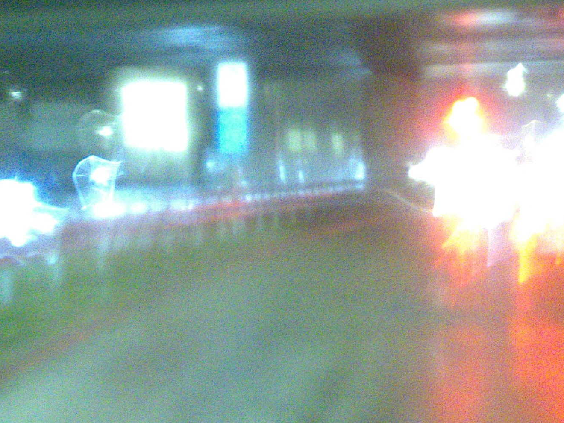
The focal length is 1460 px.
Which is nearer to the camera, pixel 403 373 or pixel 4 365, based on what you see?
pixel 4 365

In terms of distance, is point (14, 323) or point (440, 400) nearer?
point (440, 400)

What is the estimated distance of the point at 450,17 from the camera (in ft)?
108

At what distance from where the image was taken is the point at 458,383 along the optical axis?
1121 cm

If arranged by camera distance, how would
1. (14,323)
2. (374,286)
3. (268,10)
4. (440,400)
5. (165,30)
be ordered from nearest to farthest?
(440,400), (14,323), (374,286), (165,30), (268,10)

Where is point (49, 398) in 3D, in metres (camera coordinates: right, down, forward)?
(-1.62, 1.29, 10.19)

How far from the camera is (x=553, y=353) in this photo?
509 inches

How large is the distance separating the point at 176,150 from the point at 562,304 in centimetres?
1339

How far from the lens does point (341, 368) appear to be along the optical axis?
12.0 meters

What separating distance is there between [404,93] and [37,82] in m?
38.0

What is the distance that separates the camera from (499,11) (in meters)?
32.5

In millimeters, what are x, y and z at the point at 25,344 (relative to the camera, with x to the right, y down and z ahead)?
(-2102, 1083, 11982)

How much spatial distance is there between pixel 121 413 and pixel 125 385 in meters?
1.06

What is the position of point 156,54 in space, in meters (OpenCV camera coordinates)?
(-2.51, -3.11, 29.25)

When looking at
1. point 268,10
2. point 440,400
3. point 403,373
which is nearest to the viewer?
point 440,400

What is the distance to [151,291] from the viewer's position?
16.5 metres

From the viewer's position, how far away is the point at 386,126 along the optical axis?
52838 millimetres

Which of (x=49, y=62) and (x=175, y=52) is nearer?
(x=49, y=62)

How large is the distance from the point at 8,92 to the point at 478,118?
171 feet

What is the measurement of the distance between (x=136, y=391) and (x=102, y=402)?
18.5 inches

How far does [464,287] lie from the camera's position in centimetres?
1943

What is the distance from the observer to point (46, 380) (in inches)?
423

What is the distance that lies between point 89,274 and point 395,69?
1381 inches
